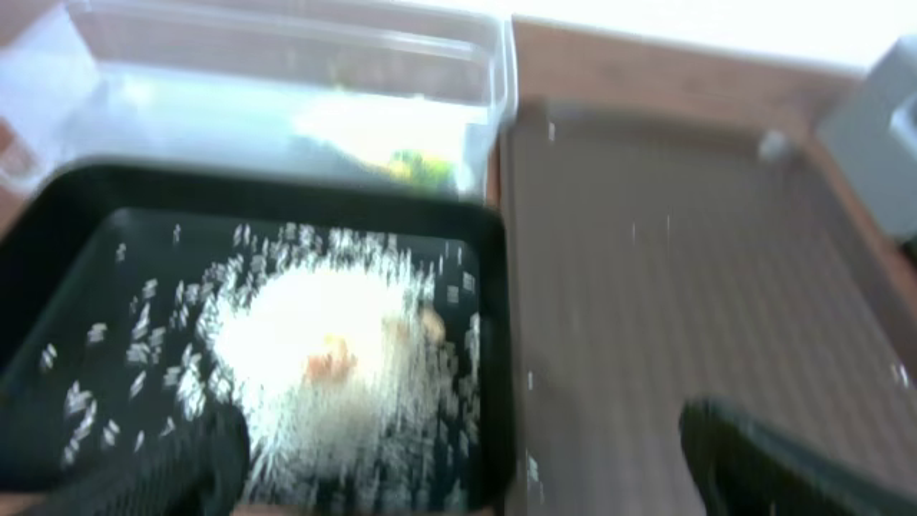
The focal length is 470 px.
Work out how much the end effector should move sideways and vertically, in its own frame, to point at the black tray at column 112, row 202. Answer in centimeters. Move the gripper 22.8 cm left and 2.7 cm down.
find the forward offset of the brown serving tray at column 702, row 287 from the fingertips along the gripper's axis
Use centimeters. 22.4 cm along the approach axis.
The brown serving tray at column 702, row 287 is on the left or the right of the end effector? Right, judging by the image.
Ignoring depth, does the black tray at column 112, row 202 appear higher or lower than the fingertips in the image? In the image, the black tray at column 112, row 202 appears higher than the fingertips.
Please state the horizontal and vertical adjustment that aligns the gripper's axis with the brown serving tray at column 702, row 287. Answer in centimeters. Move 17.5 cm right and 9.5 cm down.
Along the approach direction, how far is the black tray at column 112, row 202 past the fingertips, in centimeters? Still 21.4 cm.
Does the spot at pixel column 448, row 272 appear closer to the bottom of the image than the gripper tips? No.
